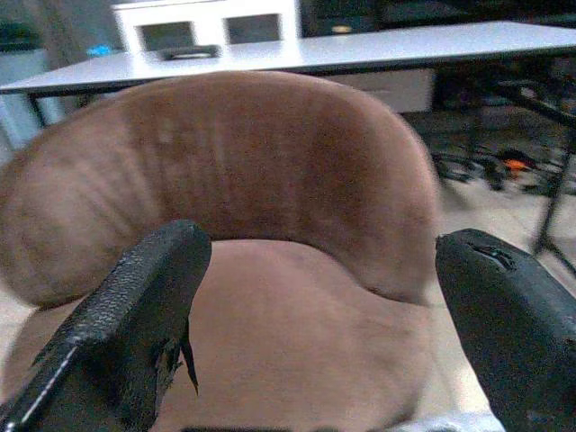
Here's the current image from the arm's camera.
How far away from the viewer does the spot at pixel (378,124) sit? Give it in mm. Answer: It's about 698 millimeters away.
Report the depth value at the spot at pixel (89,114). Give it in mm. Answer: Roughly 808 millimeters.
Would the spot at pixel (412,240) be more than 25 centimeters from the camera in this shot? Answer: Yes
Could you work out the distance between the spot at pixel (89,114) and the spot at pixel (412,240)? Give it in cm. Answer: Straight line: 72.3 centimeters.
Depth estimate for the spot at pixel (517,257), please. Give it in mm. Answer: Approximately 76 millimeters.
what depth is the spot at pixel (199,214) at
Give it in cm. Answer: Close to 85.8 centimeters.
